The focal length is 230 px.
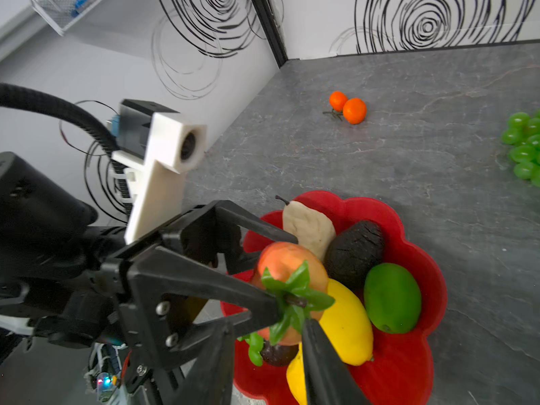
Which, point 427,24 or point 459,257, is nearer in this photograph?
point 459,257

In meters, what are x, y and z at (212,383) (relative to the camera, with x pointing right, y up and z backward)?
(-0.016, -0.047, -0.062)

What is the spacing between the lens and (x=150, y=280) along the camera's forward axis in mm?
115

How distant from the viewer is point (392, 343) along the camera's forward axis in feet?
0.756

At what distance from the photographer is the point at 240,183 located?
1.665 feet

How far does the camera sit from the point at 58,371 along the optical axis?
1.454 ft

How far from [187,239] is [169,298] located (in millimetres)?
45

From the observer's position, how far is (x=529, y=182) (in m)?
0.269

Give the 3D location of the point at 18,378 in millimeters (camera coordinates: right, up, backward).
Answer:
(-551, -360, -486)

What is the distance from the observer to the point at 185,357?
5.16 inches

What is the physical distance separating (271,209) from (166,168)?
0.286 metres

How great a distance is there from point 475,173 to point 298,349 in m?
0.305

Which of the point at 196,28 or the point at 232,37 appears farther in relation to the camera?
the point at 232,37

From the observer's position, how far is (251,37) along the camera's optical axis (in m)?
0.709

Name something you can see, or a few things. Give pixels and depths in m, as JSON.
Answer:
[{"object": "dark avocado", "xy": [355, 249], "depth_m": 0.258}, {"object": "fruit bowl", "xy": [436, 298], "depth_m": 0.211}, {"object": "yellow lemon", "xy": [345, 322], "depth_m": 0.220}]

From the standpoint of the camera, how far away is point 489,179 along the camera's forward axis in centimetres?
28.8

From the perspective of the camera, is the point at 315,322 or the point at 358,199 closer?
the point at 315,322

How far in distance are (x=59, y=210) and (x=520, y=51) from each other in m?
0.630
